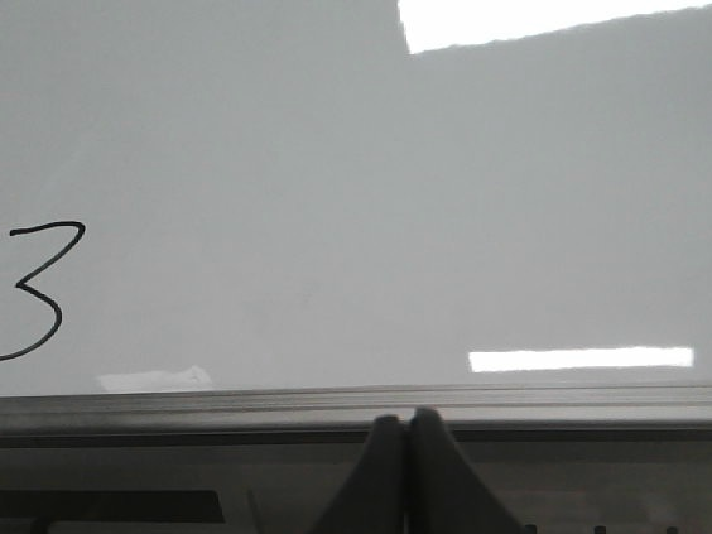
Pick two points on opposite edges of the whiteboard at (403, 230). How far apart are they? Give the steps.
Real size ≈ 18.5 cm
Opposite edges: (403, 28), (403, 384)
Apparent size = 384 - 28 = 356 px
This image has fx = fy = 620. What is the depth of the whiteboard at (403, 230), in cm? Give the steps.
Distance = focal length * real size / apparent size = 620 * 18.5 / 356 = 32.2 cm
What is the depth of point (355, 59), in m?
0.330
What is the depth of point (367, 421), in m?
0.301
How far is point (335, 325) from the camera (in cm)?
31.5
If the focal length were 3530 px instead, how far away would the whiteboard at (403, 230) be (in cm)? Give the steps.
Distance = focal length * real size / apparent size = 3530 * 18.5 / 356 = 183.4 cm
